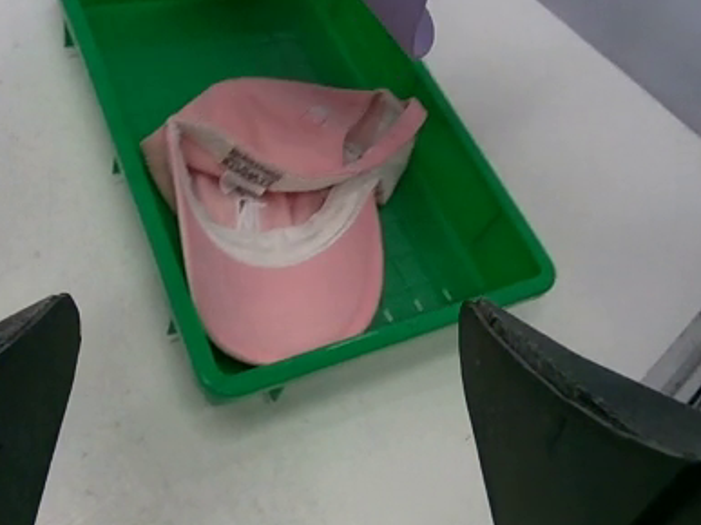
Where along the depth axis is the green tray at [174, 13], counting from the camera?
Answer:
~57.4 cm.
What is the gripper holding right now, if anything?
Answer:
Nothing, its jaws are open.
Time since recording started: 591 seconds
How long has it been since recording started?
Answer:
It has been 591 seconds since recording started.
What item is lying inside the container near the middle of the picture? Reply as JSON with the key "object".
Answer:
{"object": "pink cap"}
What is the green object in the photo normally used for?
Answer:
It is normally used for holding or carrying things.
